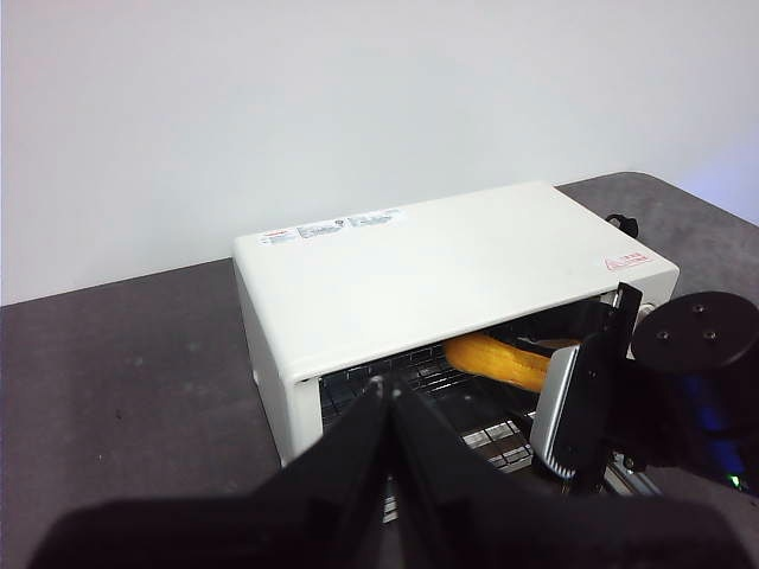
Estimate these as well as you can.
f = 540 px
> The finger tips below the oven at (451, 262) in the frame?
yep
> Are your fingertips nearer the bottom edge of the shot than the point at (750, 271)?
yep
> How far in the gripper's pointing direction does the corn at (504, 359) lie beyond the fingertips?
about 27.6 cm
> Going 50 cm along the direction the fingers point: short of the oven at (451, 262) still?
nope
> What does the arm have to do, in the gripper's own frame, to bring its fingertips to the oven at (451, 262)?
5.4 cm right, 7.7 cm down, 35.1 cm forward
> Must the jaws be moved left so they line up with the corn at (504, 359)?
nope
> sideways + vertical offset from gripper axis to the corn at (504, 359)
9.1 cm right, 13.5 cm down
